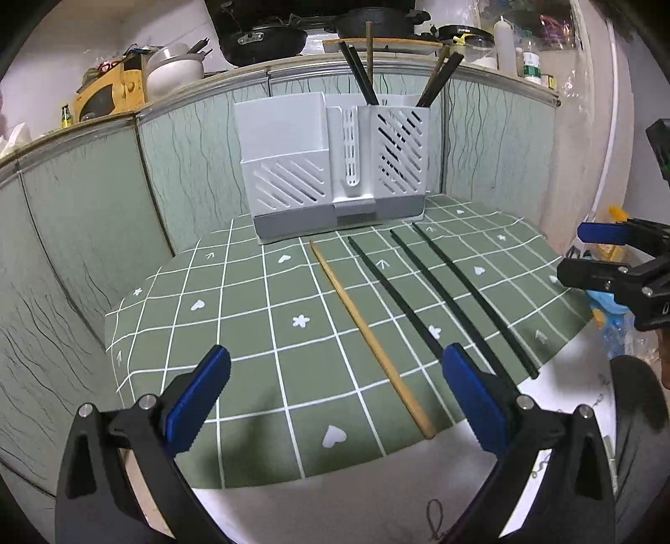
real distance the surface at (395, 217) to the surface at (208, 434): 0.328 meters
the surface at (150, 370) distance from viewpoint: 0.166 meters
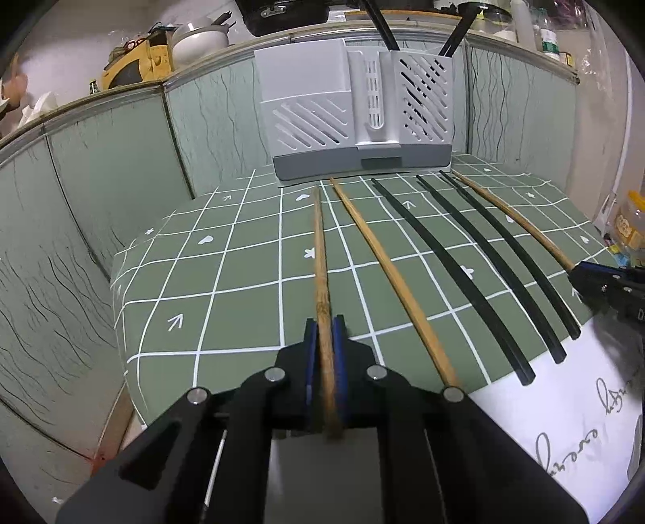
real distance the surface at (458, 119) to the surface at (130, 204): 0.921 meters
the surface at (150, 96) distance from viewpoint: 0.491 meters
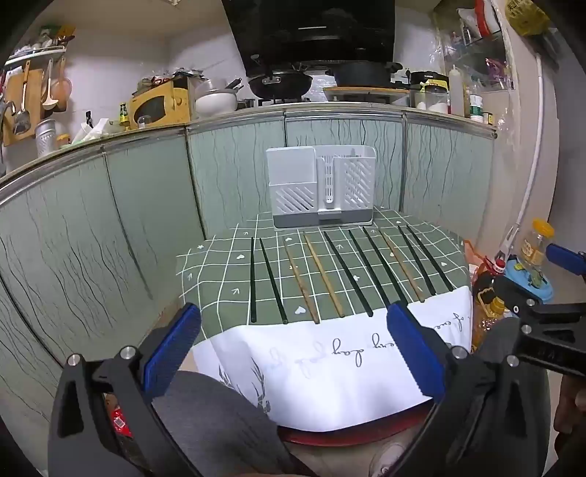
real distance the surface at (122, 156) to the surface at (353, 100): 1.037 meters
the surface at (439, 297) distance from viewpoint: 0.295 meters
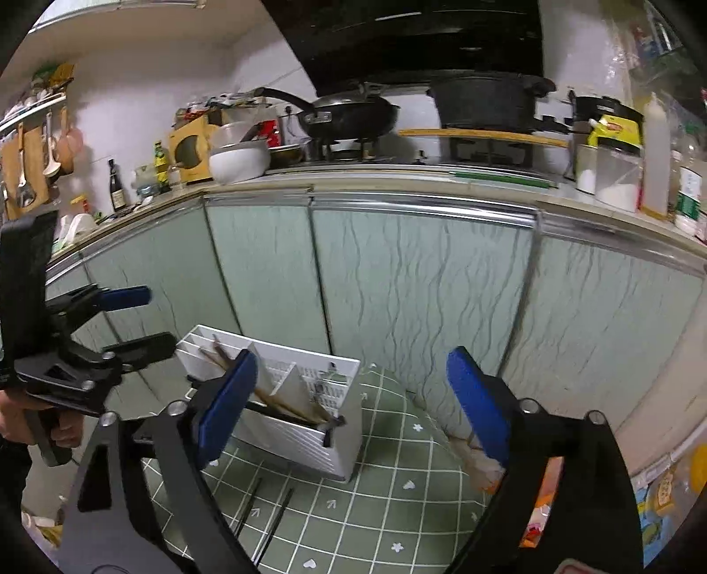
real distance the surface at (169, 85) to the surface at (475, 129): 1.427 meters
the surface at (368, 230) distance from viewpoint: 0.524 meters
